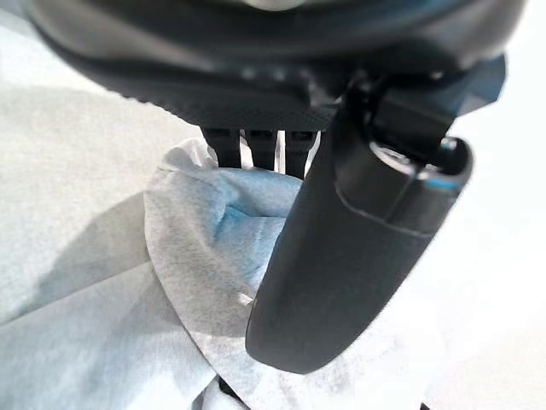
the point at (x=300, y=298) range from camera (mm): 67
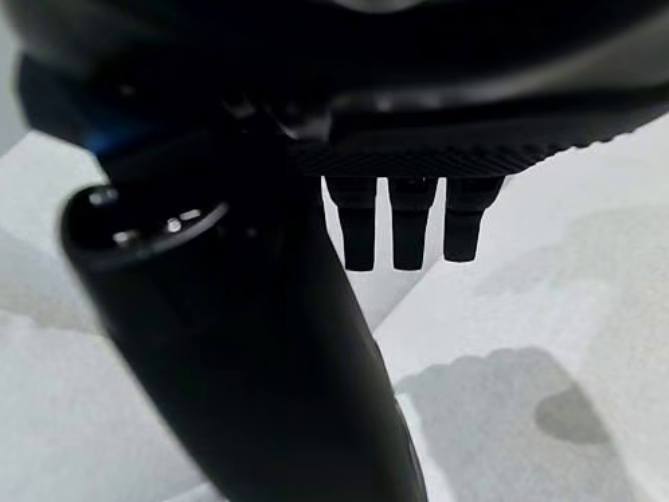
the point at (x=388, y=443) range from camera (mm): 87
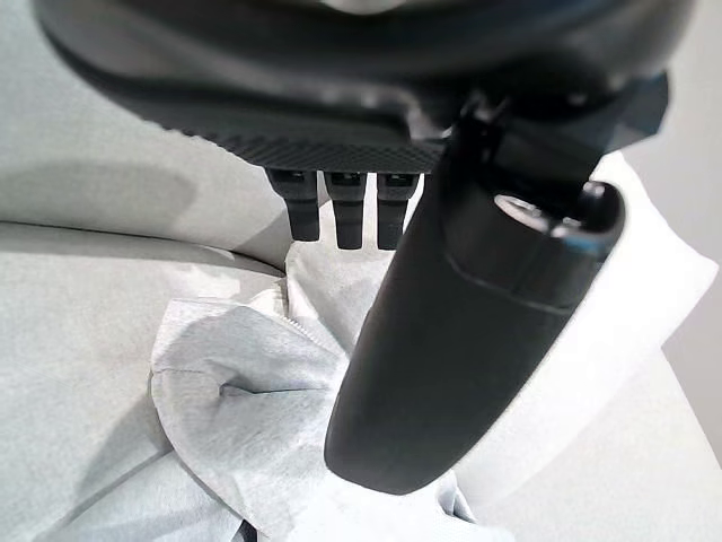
the point at (x=61, y=403) range from camera (mm): 172
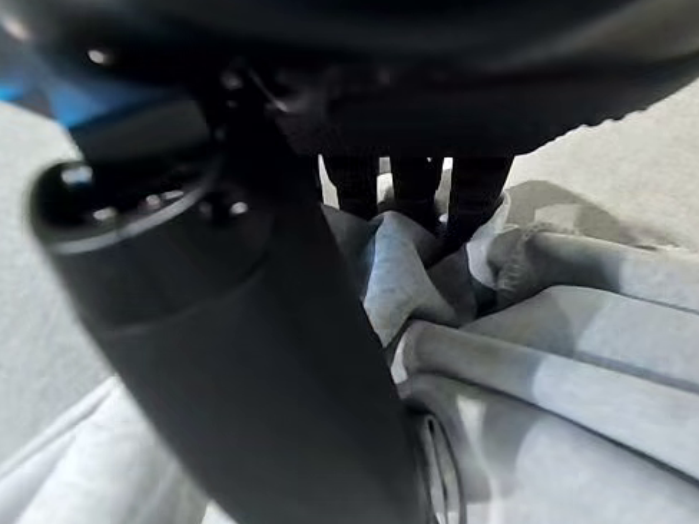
the point at (x=507, y=511) range from camera (mm): 97
